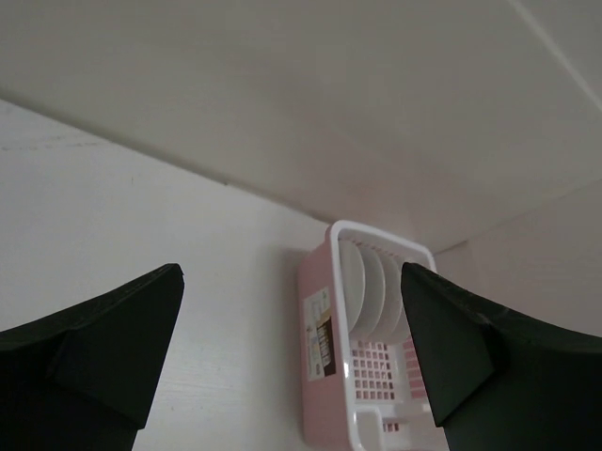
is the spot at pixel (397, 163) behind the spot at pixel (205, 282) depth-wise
Yep
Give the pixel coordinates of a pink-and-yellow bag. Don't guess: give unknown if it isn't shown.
unknown
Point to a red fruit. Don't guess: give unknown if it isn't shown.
unknown
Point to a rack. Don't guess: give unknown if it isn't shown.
(313, 310)
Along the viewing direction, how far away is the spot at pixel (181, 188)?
I'd say 0.689 meters.
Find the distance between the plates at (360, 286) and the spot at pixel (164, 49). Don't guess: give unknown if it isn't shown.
~0.459 meters
